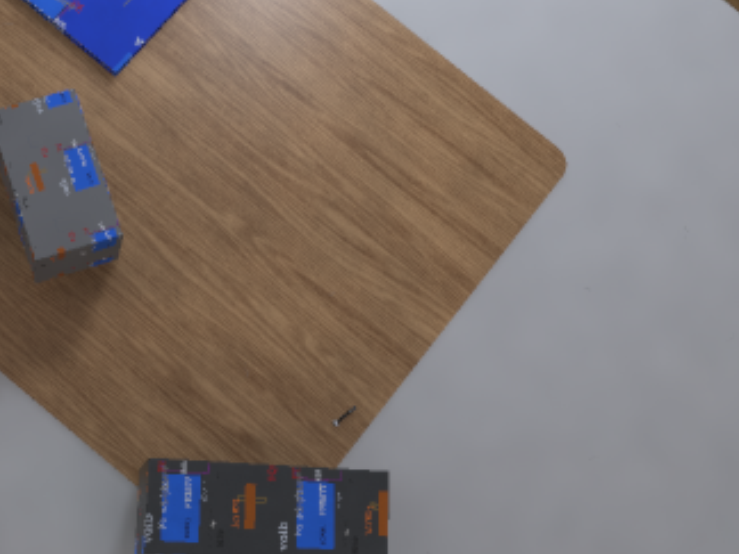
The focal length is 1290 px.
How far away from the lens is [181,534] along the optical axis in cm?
87.3

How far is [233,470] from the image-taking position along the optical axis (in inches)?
35.11

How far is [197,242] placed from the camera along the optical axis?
101.6 centimetres

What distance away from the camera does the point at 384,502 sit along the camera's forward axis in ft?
2.995

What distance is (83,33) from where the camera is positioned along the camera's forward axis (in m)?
1.023

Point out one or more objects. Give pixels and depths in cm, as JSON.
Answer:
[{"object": "box", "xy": [55, 185], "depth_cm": 92.3}]

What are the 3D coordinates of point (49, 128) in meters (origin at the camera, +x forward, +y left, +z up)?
(0.932, 0.236, 0.110)

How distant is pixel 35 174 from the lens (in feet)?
3.023

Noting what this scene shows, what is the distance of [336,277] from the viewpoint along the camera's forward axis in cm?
103.8

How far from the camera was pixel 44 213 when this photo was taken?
917 millimetres
